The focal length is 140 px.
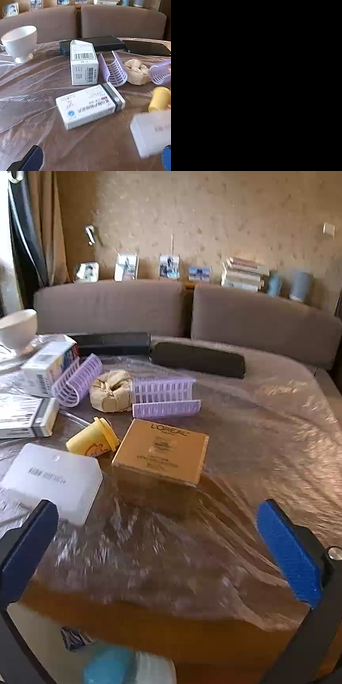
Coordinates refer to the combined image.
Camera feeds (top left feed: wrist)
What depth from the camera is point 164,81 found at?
23.2cm

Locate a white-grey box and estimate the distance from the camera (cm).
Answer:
(90,106), 19.1 cm

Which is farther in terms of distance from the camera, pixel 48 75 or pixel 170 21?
pixel 170 21

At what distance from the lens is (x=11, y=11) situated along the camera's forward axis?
3.797ft

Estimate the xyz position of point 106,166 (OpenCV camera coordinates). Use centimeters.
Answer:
(2.3, 9.2, 14.4)

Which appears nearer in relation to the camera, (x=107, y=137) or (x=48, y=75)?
(x=107, y=137)

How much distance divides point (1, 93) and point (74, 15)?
1.135 m

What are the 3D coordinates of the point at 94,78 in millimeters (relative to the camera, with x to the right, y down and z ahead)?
(14, -12, 240)

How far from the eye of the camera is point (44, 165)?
0.145 m

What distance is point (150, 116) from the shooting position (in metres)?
0.167

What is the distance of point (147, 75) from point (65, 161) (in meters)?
0.193

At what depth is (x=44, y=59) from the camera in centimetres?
31.3

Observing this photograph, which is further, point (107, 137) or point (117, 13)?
point (117, 13)

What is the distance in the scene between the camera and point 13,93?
0.768 ft

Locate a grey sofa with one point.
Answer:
(121, 21)

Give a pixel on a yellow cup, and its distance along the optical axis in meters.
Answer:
(160, 98), 0.187 meters

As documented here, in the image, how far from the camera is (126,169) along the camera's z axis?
140 millimetres

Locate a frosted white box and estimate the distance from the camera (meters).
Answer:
(160,131), 0.149 meters

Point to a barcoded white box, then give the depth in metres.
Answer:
[83, 65], 0.222 metres

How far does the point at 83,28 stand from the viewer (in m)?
1.290

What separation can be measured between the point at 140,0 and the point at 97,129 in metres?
1.657

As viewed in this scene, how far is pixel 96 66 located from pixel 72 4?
1.369 metres

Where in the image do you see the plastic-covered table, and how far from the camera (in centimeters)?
[9, 108], 21.0 centimeters
